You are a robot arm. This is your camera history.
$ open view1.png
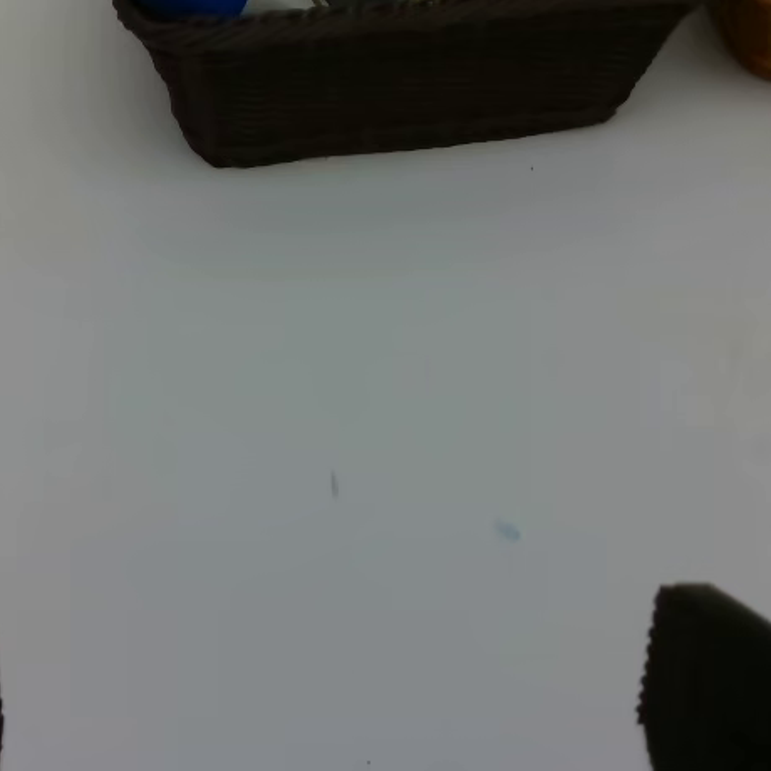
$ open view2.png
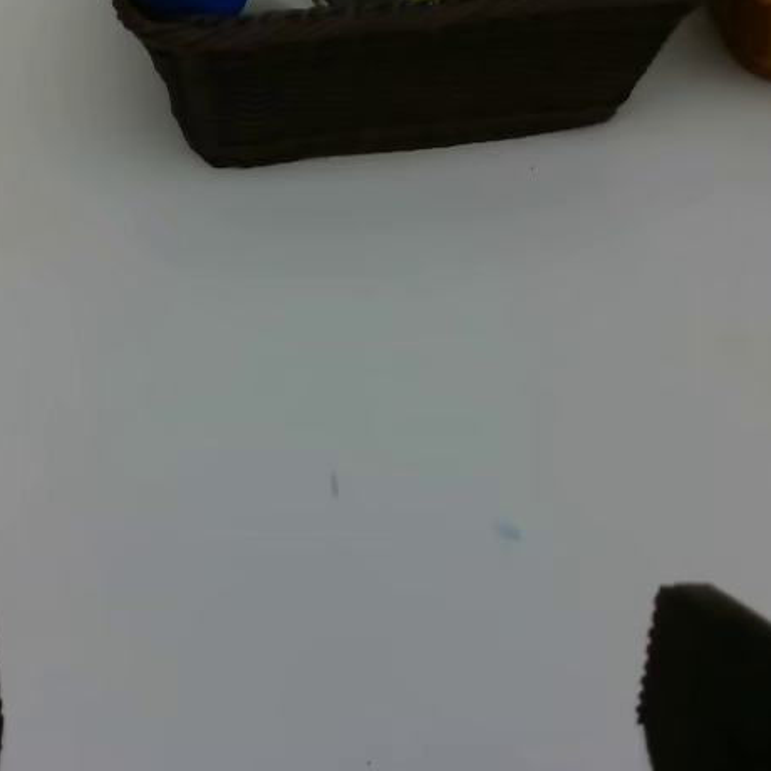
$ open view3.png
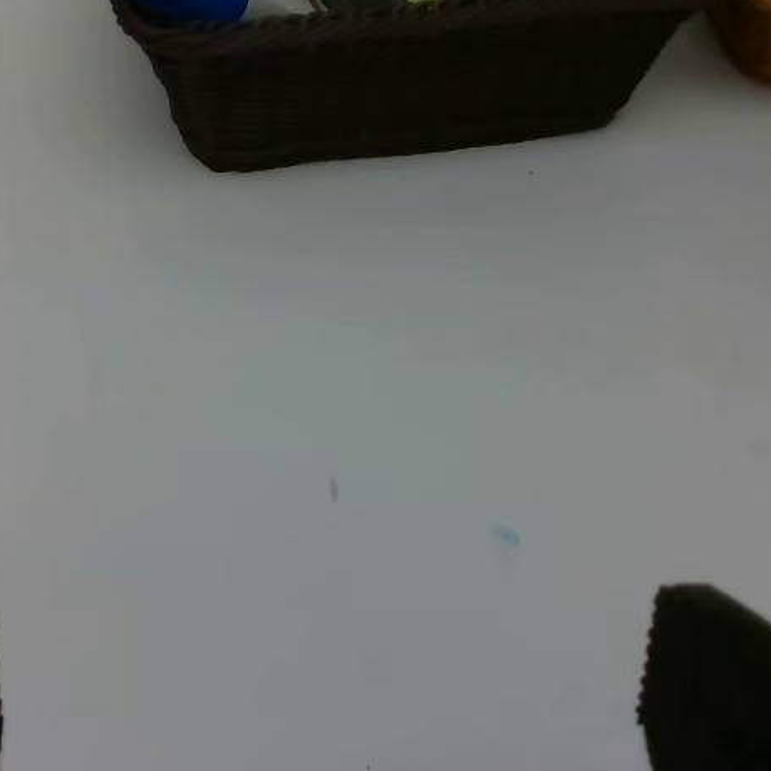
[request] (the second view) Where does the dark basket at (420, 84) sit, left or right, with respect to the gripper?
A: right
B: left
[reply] A
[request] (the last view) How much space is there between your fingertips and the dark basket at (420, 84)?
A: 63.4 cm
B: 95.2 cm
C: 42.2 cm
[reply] C
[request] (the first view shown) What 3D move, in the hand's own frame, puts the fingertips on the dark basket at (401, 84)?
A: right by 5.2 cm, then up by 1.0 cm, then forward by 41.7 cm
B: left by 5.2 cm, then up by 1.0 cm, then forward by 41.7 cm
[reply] A
